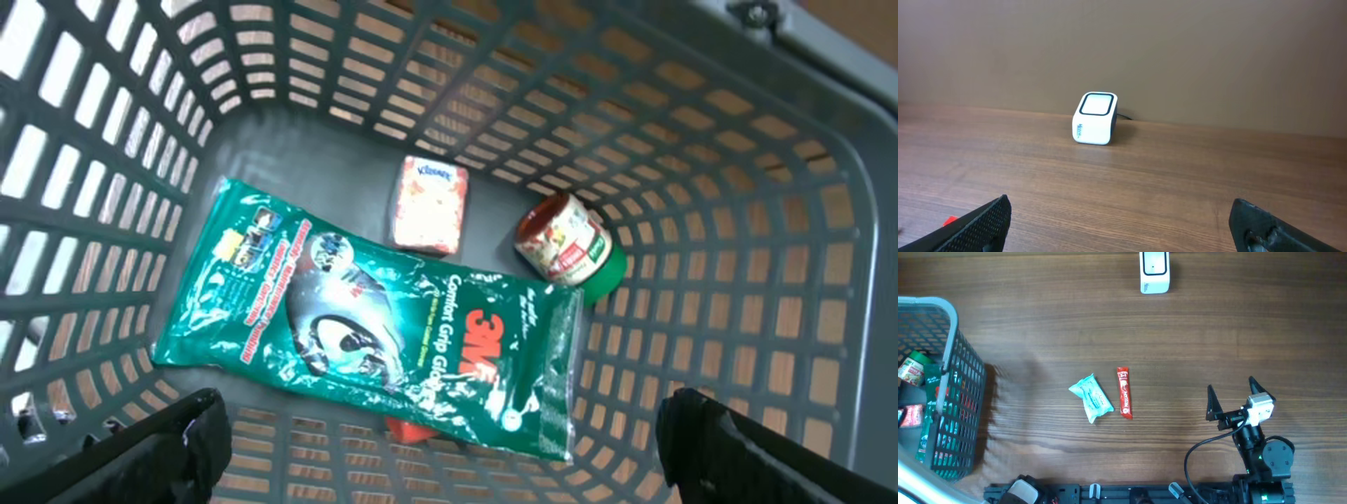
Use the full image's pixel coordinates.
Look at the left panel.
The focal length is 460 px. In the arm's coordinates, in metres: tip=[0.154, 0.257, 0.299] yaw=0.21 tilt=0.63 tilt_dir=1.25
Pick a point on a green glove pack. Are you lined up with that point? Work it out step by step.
Green glove pack: pixel (379, 329)
Going straight down, the gripper lands at: (328, 323)
Offset right in the picture ≈ 0.037 m
Offset up in the picture ≈ -0.005 m
Picture right, in the arm's axes = (cos(yaw), sin(yaw)) = (cos(0.21), sin(0.21)) = (0.978, 0.208)
Picture up, in the arm's axes = (-sin(yaw), cos(yaw)) = (-0.208, 0.978)
Move = offset right · picture right + offset up · picture up = 0.037 · (0.978, 0.208) + (-0.005) · (-0.208, 0.978) = (0.037, 0.003) m
Goal = tip + move = (0.154, 0.257) + (0.037, 0.003) = (0.191, 0.260) m
Length of the move = √(0.037² + 0.003²) = 0.037 m
Lined up (within 0.02 m)? 0.037 ≥ 0.02, so no
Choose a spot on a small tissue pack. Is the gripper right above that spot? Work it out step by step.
Small tissue pack: pixel (426, 203)
Going straight down, the gripper lands at: (328, 323)
Offset right in the picture ≈ 0.075 m
Offset up in the picture ≈ 0.094 m
Picture right, in the arm's axes = (cos(yaw), sin(yaw)) = (cos(0.21), sin(0.21)) = (0.978, 0.208)
Picture up, in the arm's axes = (-sin(yaw), cos(yaw)) = (-0.208, 0.978)
Move = offset right · picture right + offset up · picture up = 0.075 · (0.978, 0.208) + 0.094 · (-0.208, 0.978) = (0.054, 0.108) m
Goal = tip + move = (0.154, 0.257) + (0.054, 0.108) = (0.208, 0.365) m
Length of the move = √(0.054² + 0.108²) = 0.121 m
Lined up (within 0.02 m)? 0.121 ≥ 0.02, so no
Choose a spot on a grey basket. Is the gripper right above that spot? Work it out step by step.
Grey basket: pixel (729, 166)
Going straight down, the gripper lands at: (328, 323)
Offset right in the picture ≈ 0.244 m
Offset up in the picture ≈ 0.110 m
Picture right, in the arm's axes = (cos(yaw), sin(yaw)) = (cos(0.21), sin(0.21)) = (0.978, 0.208)
Picture up, in the arm's axes = (-sin(yaw), cos(yaw)) = (-0.208, 0.978)
Move = offset right · picture right + offset up · picture up = 0.244 · (0.978, 0.208) + 0.110 · (-0.208, 0.978) = (0.216, 0.158) m
Goal = tip + move = (0.154, 0.257) + (0.216, 0.158) = (0.370, 0.415) m
Length of the move = √(0.216² + 0.158²) = 0.268 m
Lined up (within 0.02 m)? 0.268 ≥ 0.02, so no
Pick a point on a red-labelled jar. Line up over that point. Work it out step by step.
Red-labelled jar: pixel (565, 245)
Going straight down, the gripper lands at: (328, 323)
Offset right in the picture ≈ 0.181 m
Offset up in the picture ≈ 0.062 m
Picture right, in the arm's axes = (cos(yaw), sin(yaw)) = (cos(0.21), sin(0.21)) = (0.978, 0.208)
Picture up, in the arm's axes = (-sin(yaw), cos(yaw)) = (-0.208, 0.978)
Move = offset right · picture right + offset up · picture up = 0.181 · (0.978, 0.208) + 0.062 · (-0.208, 0.978) = (0.164, 0.098) m
Goal = tip + move = (0.154, 0.257) + (0.164, 0.098) = (0.318, 0.355) m
Length of the move = √(0.164² + 0.098²) = 0.191 m
Already lined up (within 0.02 m)? 0.191 ≥ 0.02, so no
